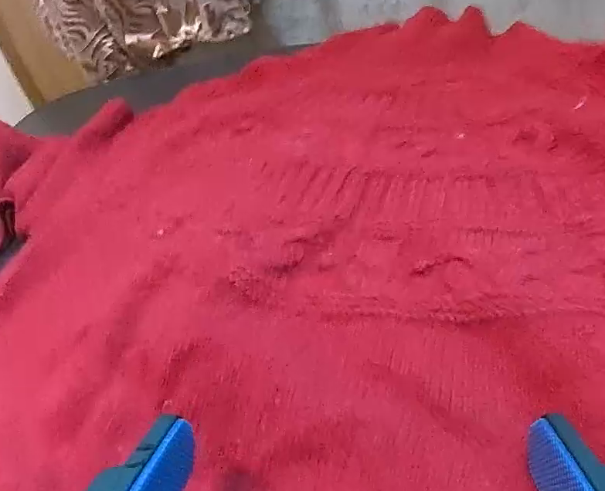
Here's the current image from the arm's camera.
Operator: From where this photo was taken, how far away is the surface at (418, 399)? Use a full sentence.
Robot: From where the picture was taken, the surface at (418, 399) is about 138mm away.
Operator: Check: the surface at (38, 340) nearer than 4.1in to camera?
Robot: no
